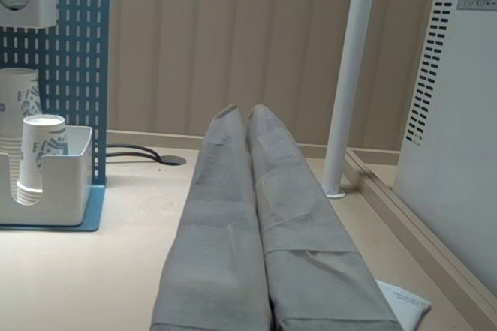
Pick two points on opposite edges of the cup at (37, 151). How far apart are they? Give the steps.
Real span ≈ 5.5 cm
Opposite edges: (21, 150), (66, 154)
Span in pixels = √((66 - 21)² + (154 - 150)²) = 45 px
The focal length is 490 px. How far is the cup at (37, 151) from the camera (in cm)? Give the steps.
Distance from the camera = focal length · real span / span in pixels = 490 · 5.5 / 45 = 59.9 cm
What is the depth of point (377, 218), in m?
0.78
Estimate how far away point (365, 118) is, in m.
1.03
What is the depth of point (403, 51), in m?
0.99
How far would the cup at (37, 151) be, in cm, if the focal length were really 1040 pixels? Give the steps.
Distance from the camera = focal length · real span / span in pixels = 1040 · 5.5 / 45 = 127.1 cm
